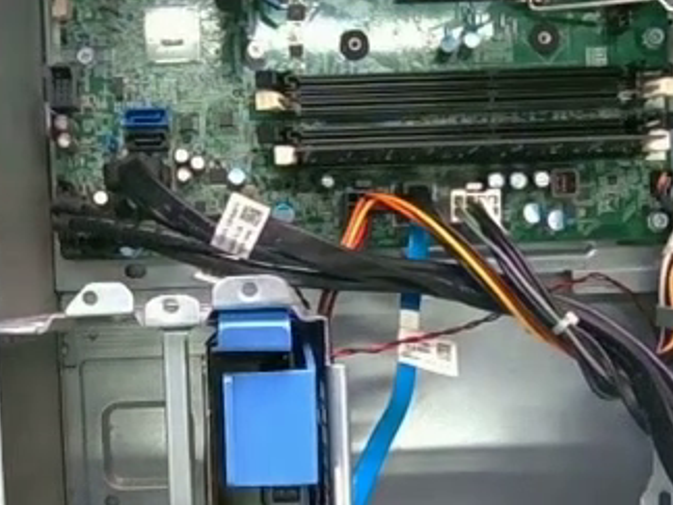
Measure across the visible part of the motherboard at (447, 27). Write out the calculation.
Actual size ≈ 24.5 cm
Edge pixels: (48, 27), (667, 27)
Size in pixels = 667 - 48 = 619 px
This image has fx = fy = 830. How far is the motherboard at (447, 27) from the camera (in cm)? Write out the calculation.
Depth = focal length · actual size / size in pixels = 830 · 24.5 / 619 = 32.9 cm
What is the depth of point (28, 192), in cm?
28.8
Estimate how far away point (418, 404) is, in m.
0.350
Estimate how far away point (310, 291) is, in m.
0.286
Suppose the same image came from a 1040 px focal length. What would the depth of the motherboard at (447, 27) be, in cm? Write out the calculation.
Depth = focal length · actual size / size in pixels = 1040 · 24.5 / 619 = 41.2 cm
